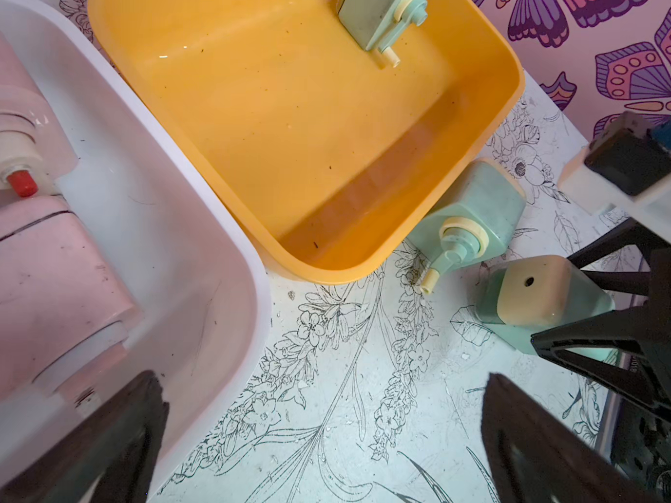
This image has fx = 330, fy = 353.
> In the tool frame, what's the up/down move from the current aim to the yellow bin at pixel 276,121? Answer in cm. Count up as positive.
1.9
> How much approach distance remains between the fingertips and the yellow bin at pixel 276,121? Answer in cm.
22.8
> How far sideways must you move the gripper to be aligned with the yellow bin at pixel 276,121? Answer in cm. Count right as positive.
-4.2
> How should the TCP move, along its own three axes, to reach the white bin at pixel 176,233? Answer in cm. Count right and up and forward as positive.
-10.1, -3.0, 13.1
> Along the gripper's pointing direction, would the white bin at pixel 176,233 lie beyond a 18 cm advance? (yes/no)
no
